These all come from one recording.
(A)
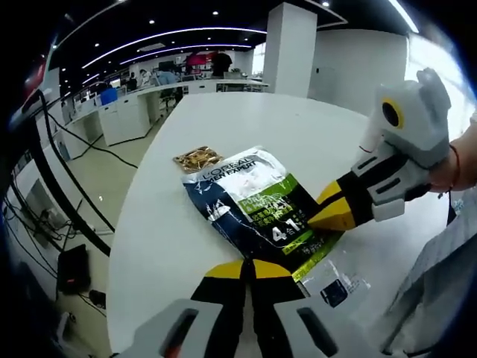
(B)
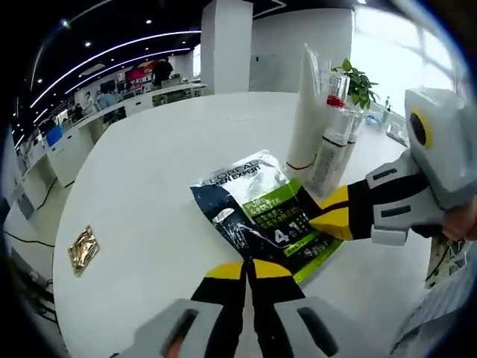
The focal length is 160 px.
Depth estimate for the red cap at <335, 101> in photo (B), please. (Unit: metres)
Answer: 0.149 m
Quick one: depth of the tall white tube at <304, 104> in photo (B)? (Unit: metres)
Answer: 0.145 m
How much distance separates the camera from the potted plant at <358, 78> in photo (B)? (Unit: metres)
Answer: 0.577 m
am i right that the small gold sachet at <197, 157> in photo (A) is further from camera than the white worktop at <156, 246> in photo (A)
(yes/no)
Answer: yes
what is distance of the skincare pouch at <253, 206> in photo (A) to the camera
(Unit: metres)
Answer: 0.141 m
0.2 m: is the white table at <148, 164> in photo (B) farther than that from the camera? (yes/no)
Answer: yes
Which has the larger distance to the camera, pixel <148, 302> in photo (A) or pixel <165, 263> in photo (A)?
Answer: pixel <165, 263> in photo (A)
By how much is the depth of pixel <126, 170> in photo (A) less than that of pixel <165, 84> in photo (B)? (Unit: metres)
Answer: 0.993 m
